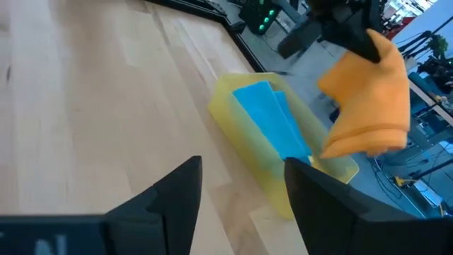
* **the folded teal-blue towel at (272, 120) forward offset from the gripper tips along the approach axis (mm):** 267
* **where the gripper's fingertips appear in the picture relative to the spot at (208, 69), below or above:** below
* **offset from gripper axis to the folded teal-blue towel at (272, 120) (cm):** 7 to the right; 7 down
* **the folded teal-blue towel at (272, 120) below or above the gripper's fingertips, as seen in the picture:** above
